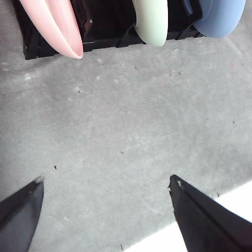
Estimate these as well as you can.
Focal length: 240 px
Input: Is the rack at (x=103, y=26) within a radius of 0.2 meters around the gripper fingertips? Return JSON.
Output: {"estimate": false}
